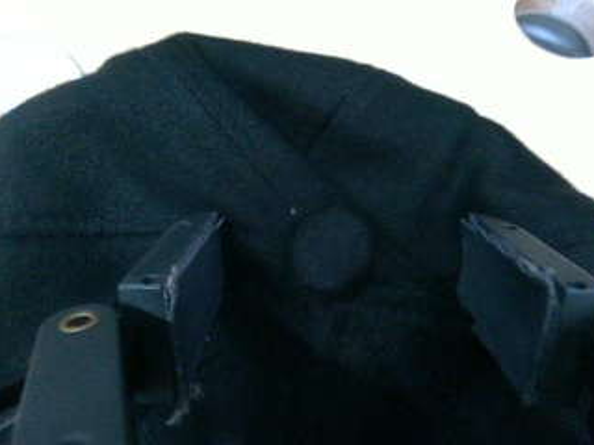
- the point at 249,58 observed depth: 121 millimetres
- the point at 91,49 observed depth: 191 millimetres
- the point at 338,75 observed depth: 123 millimetres
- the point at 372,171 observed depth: 119 millimetres
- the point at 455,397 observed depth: 98 millimetres
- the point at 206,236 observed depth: 87 millimetres
